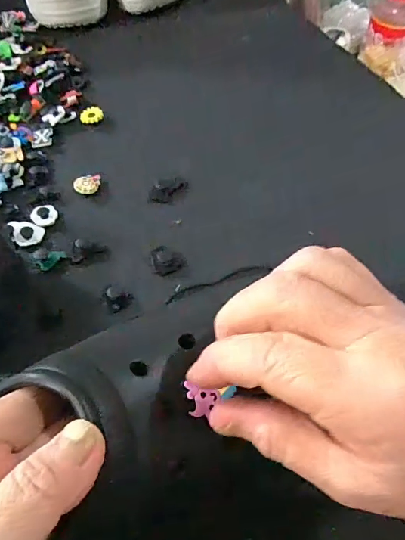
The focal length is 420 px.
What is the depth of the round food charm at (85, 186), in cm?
40.1
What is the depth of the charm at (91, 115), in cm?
46.1
